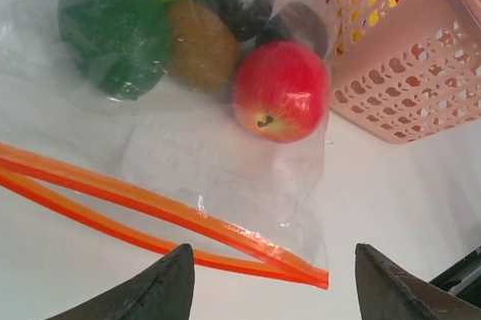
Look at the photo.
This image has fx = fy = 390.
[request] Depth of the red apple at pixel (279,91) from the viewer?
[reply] Close to 28.6 cm.
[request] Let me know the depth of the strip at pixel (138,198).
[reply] That's 20.3 cm.
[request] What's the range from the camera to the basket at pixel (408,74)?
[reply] It's roughly 33.3 cm from the lens.
